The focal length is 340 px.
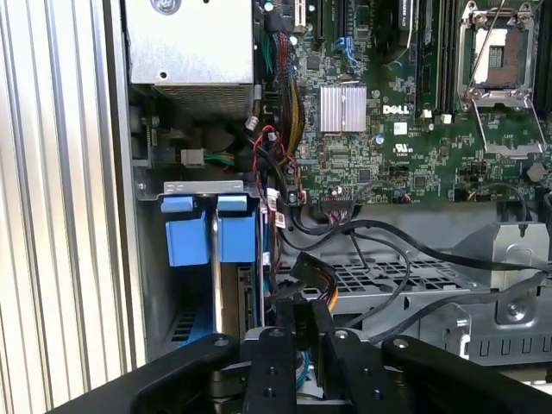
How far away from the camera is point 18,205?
332mm

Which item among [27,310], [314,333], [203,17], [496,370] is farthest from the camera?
[27,310]

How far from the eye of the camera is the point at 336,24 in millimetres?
311

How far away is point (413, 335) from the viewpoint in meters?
0.273

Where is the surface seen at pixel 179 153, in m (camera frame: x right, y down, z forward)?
(-0.062, -0.037, 0.216)

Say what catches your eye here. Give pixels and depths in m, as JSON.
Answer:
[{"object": "disk", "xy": [246, 297], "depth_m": 0.207}]

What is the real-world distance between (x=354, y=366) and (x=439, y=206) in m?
0.311

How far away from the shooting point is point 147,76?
172mm

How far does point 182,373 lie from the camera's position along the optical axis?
0.093 m

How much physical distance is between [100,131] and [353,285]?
0.911ft

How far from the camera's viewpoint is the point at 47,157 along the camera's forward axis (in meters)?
0.328

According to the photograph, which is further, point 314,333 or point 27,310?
point 27,310

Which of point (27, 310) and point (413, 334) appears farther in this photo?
point (27, 310)

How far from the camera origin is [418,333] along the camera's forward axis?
10.73 inches

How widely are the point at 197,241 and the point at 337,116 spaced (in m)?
0.193

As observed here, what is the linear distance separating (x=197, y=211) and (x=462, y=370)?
151 mm

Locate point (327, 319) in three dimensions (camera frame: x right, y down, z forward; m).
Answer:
(0.020, 0.042, 0.132)

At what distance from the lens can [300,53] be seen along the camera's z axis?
31.4 cm
